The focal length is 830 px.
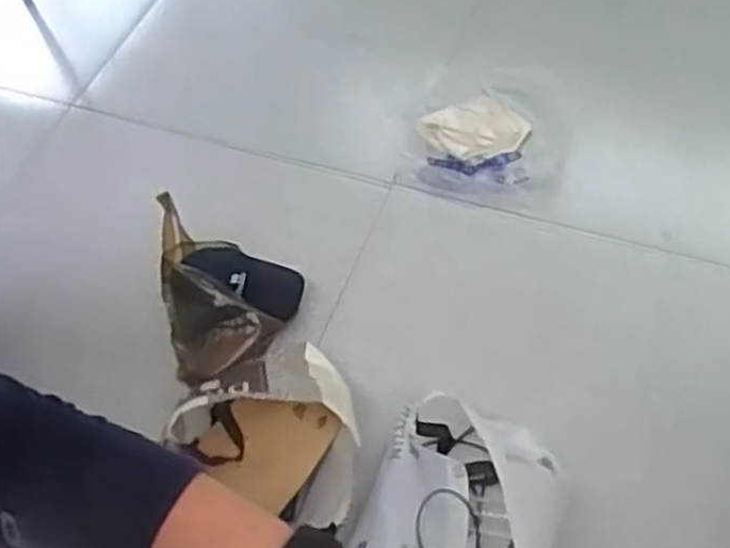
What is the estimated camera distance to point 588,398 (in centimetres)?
151.6

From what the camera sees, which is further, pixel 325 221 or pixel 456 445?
pixel 325 221

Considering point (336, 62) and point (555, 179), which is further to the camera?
point (336, 62)

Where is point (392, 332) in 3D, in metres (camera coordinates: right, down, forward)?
(0.058, 0.119, 1.702)

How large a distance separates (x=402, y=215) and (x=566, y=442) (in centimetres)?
60.6

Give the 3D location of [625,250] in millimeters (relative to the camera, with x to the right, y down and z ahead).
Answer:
(533, -49, 1658)

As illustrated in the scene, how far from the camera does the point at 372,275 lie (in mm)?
1781

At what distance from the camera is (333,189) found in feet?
6.074

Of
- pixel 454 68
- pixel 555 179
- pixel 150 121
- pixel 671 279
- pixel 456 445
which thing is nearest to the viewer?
pixel 456 445

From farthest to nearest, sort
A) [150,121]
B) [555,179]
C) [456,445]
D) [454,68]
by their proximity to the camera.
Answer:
[454,68]
[150,121]
[555,179]
[456,445]

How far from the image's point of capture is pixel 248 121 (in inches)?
77.22

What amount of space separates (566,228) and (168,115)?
0.948 meters

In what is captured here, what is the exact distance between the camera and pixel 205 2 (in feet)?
7.028

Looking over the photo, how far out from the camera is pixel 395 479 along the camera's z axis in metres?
1.397

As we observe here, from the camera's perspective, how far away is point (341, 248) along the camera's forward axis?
1814mm

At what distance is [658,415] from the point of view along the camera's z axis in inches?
57.58

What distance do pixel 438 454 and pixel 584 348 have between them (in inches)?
14.95

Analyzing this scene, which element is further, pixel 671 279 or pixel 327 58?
pixel 327 58

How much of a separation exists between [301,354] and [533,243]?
0.546 meters

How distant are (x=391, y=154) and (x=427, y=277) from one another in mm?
301

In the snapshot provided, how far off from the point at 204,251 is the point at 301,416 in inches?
15.44

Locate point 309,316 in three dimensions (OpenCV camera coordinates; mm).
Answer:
(-103, 79, 1590)

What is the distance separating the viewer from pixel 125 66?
2044 mm
